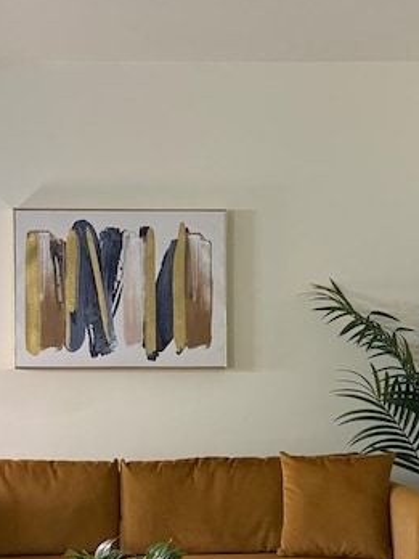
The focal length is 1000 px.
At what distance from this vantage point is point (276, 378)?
4829mm

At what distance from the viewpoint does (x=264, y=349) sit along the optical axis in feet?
15.9

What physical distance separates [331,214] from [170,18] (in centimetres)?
123

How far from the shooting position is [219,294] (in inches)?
188

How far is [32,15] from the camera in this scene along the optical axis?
425 cm

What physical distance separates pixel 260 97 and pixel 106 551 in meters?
2.59

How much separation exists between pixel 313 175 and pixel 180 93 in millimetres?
750

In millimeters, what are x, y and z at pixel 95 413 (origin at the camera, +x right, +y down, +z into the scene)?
(-543, 639, 4732)

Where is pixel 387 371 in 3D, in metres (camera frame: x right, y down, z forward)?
(0.85, 0.44, 4.84)

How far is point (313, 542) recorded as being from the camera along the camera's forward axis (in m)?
4.13

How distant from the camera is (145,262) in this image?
476 cm

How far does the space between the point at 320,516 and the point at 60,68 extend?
242 cm

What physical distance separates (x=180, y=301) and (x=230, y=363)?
39 cm

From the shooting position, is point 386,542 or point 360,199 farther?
point 360,199

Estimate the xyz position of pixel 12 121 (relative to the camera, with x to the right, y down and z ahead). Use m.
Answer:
(-0.94, -0.75, 4.83)

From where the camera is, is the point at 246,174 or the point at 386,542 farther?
the point at 246,174

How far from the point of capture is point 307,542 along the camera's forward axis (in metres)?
4.14

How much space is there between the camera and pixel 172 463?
443 centimetres

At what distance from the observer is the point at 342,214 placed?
4927mm

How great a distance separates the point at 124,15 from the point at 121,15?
1 cm

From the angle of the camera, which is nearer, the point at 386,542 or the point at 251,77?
the point at 386,542
